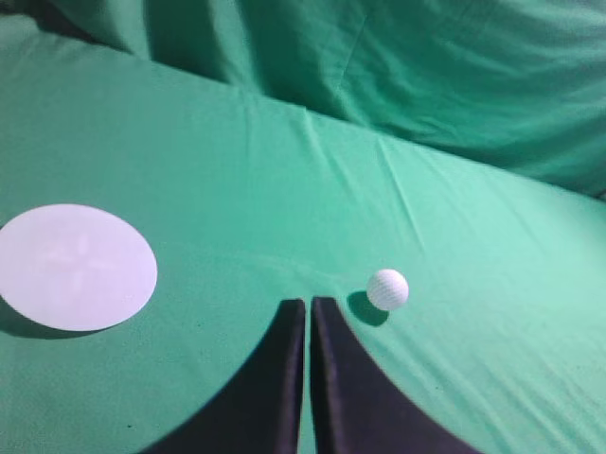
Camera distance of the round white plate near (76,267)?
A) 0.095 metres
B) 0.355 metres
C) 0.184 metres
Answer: B
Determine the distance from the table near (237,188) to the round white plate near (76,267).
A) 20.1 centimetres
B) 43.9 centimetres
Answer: A
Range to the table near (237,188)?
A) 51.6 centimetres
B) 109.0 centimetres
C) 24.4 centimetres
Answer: A
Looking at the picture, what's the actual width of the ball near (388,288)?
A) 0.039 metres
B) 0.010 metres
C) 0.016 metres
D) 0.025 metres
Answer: A
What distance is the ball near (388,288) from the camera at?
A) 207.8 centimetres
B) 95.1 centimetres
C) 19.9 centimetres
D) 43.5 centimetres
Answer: D
